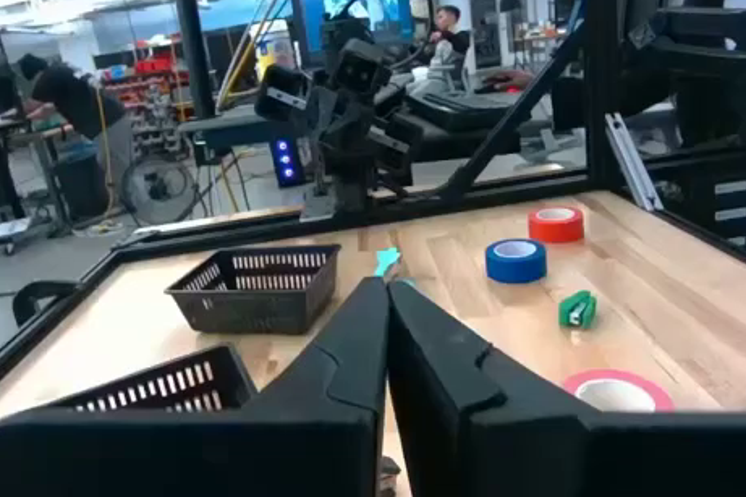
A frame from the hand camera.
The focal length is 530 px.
Prompt: Test item: indicate whether the blue roll is located left or right of the gripper.
Response: Right

Prompt: What is the depth gap between the gripper fingertips and the blue roll, along the approach direction only?
Response: 34.9cm

